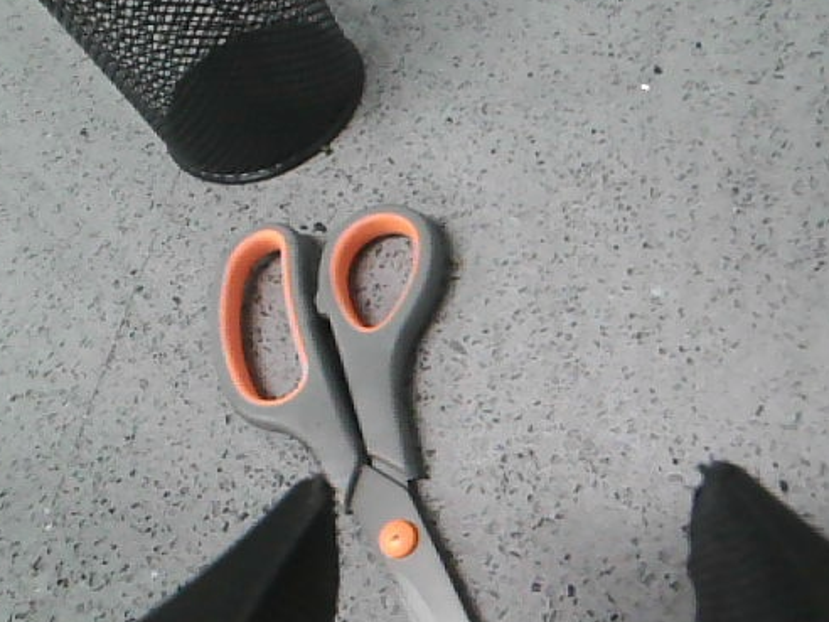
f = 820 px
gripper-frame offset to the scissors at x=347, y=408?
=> Go 49 millimetres left, 42 millimetres down and 119 millimetres forward.
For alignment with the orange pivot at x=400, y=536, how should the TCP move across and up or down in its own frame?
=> Shift 31 millimetres left and 63 millimetres down.
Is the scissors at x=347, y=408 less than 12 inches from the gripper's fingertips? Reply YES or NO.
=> YES
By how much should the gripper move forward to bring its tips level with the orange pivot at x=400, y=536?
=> About 86 millimetres, forward only.
